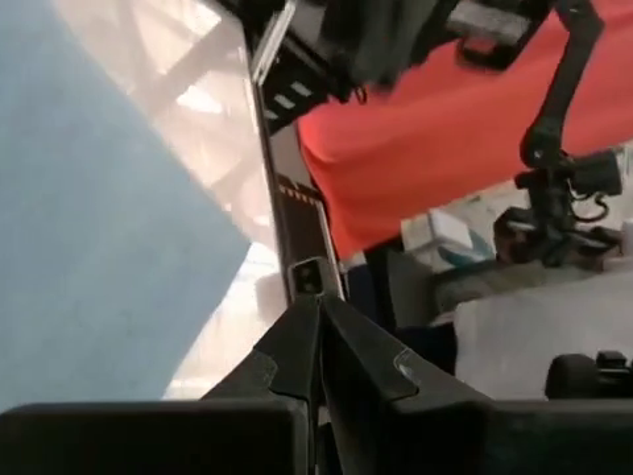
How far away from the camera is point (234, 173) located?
0.50m

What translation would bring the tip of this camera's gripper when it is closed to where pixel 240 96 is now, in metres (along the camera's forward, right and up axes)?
(0.466, -0.104, 0.211)

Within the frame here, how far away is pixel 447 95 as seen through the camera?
2.54m

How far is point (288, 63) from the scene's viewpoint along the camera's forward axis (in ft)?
2.44

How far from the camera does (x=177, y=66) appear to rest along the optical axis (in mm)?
486

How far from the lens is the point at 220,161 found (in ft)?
1.60

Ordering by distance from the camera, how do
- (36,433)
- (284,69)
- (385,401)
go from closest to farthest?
(36,433)
(385,401)
(284,69)

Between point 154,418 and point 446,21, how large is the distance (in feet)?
1.01

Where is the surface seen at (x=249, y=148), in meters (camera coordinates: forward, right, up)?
(0.546, -0.087, 0.115)

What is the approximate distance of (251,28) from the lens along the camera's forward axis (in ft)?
2.13

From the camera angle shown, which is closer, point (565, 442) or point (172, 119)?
point (565, 442)

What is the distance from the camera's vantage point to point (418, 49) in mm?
288

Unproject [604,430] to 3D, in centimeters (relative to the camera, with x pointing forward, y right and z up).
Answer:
(3.7, 2.4, -1.6)

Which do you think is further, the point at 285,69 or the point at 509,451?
the point at 285,69

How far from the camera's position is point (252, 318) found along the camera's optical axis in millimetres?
440

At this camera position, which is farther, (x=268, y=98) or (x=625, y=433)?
(x=268, y=98)

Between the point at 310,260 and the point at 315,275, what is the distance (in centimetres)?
1.9

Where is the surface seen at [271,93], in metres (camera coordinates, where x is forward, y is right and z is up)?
(0.782, -0.085, 0.265)

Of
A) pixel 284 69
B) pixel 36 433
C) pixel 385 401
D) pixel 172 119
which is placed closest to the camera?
pixel 36 433

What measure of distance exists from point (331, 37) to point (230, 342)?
0.28m

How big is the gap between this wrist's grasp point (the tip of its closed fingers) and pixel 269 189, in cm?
44.8

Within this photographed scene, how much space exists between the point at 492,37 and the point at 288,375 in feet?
0.98

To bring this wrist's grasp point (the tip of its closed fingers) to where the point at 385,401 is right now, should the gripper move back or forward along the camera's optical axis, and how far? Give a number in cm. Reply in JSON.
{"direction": "back", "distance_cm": 5.0}

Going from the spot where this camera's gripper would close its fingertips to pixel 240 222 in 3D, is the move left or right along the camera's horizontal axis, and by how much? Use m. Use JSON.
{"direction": "left", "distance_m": 0.086}

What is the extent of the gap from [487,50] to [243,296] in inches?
11.97

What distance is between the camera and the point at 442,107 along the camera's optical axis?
8.365 ft

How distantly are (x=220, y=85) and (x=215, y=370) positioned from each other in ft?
1.18
